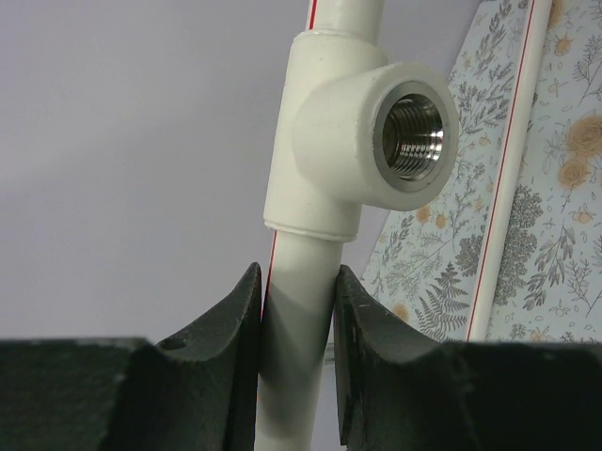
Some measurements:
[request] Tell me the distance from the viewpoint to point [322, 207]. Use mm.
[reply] 116 millimeters
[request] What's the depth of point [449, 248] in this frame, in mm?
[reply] 538 millimeters
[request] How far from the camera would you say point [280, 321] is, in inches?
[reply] 5 inches
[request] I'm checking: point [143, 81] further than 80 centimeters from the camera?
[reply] No
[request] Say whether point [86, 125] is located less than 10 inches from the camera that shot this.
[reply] No
